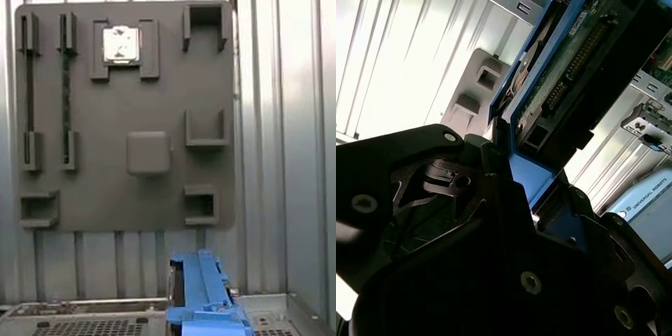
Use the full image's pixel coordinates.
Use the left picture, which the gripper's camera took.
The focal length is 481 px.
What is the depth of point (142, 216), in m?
0.462
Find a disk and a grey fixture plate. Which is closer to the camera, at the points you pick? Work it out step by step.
Disk: at (205, 325), depth ≈ 13.2 cm
Grey fixture plate: at (126, 115), depth ≈ 45.6 cm
Depths: 13.2 < 45.6
Closer: disk
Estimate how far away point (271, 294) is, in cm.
46.7
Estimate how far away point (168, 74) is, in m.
0.455
